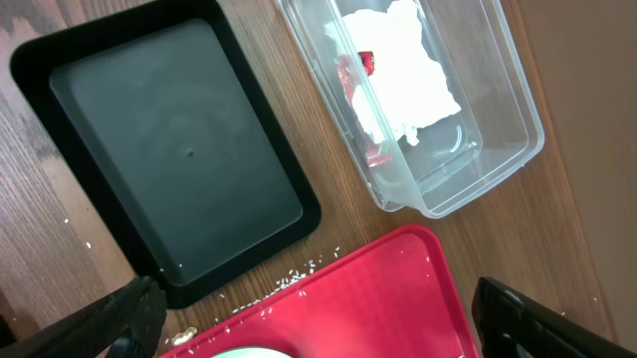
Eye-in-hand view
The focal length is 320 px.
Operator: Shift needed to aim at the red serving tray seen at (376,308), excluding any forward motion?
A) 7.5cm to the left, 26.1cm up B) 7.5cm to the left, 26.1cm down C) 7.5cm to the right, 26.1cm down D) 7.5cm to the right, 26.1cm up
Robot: C) 7.5cm to the right, 26.1cm down
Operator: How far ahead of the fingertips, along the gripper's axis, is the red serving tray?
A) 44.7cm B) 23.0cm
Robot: B) 23.0cm
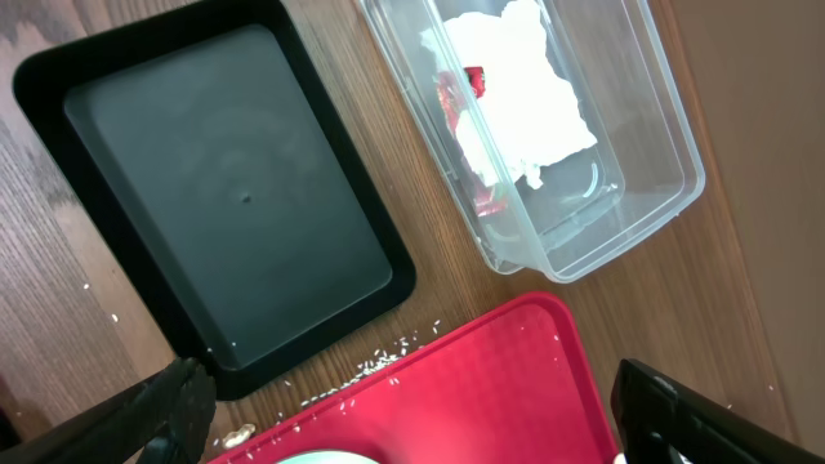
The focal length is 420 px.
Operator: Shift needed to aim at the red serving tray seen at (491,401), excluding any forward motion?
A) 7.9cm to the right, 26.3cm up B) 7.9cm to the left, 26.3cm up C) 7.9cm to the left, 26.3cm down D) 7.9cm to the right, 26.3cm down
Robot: D) 7.9cm to the right, 26.3cm down
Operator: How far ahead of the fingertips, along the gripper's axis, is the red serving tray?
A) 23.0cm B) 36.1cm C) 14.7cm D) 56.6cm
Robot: A) 23.0cm
